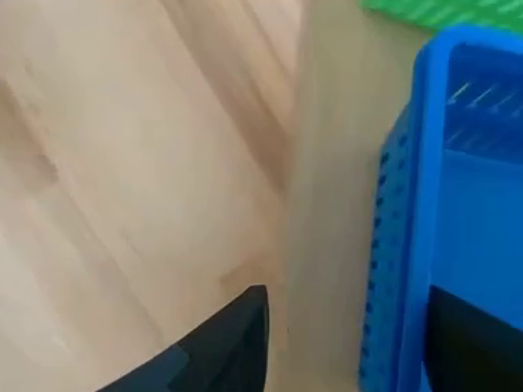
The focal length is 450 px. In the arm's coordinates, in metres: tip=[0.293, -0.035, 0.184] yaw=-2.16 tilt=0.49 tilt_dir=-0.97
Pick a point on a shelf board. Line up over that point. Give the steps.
Shelf board: pixel (324, 251)
Spot straight below the gripper: (264, 279)
Gap right in the image ~ 0.006 m
Gap up in the image ~ 0.014 m
Image right, in the arm's axes = (cos(yaw), sin(yaw)) = (cos(-2.16), sin(-2.16)) = (-0.556, -0.831)
Image up, in the arm's axes = (-sin(yaw), cos(yaw)) = (0.831, -0.556)
Move = gap right * image right + gap up * image up = 0.006 * (-0.556, -0.831) + 0.014 * (0.831, -0.556) = (0.008, -0.013) m
Goal = tip + move = (0.293, -0.035) + (0.008, -0.013) = (0.301, -0.048) m
Distance to move = sqrt(0.008**2 + (-0.013)**2) = 0.015 m
Already lined up (within 0.02 m)? 0.015 < 0.02, so yes
